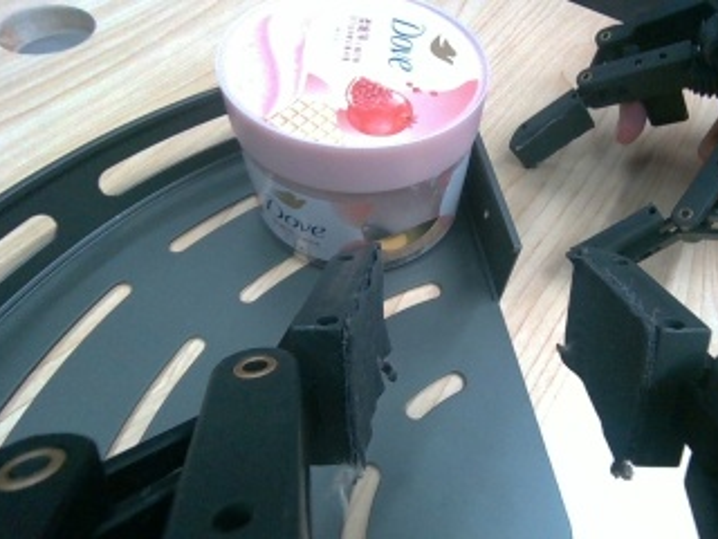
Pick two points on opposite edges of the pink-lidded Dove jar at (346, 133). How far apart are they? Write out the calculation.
Actual span ≈ 8.1 cm
Edge pixels: (236, 133), (476, 133)
Span in pixels = 476 − 236 = 240 px
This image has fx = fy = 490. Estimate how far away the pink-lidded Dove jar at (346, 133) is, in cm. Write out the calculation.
Depth = focal length × actual span / span in pixels = 490 × 8.1 / 240 = 16.5 cm
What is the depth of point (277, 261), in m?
0.20
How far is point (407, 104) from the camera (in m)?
0.16
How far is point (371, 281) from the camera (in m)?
0.10
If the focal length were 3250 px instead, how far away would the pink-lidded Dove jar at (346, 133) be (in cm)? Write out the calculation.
Depth = focal length × actual span / span in pixels = 3250 × 8.1 / 240 = 109.7 cm
